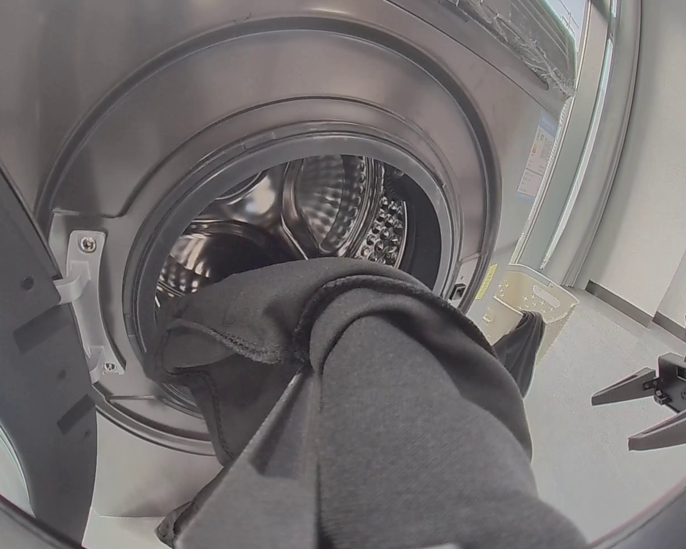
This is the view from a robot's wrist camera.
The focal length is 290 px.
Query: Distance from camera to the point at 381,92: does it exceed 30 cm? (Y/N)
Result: N
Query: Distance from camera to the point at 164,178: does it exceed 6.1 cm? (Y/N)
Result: Y
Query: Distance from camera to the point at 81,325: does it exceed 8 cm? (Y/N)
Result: Y
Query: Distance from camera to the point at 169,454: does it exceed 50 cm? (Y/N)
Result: N
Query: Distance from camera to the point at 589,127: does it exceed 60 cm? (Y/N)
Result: Y
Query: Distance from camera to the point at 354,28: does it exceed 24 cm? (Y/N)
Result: N
